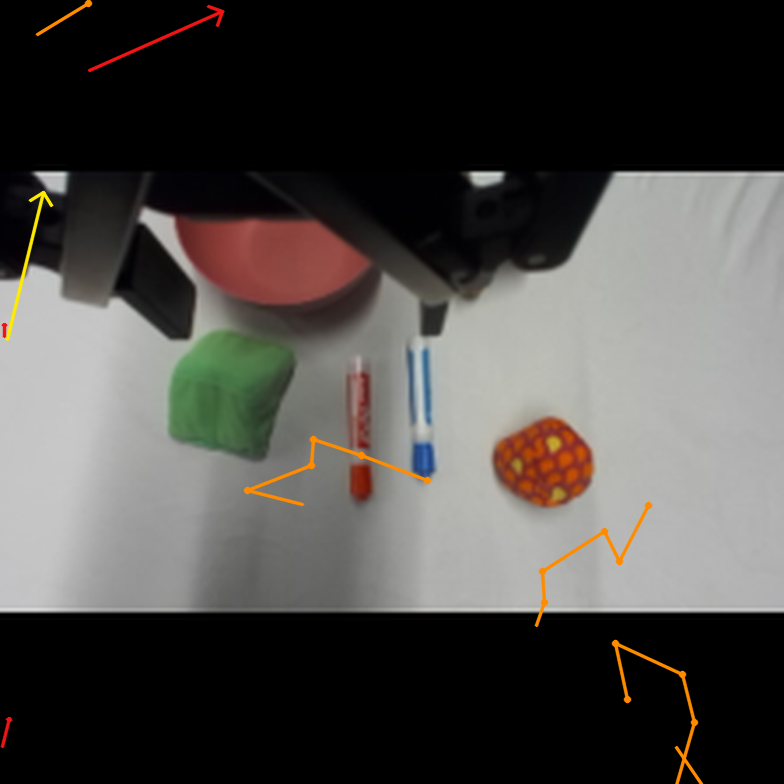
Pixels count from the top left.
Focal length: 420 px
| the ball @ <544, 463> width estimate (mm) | 69 |
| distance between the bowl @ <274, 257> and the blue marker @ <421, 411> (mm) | 201 |
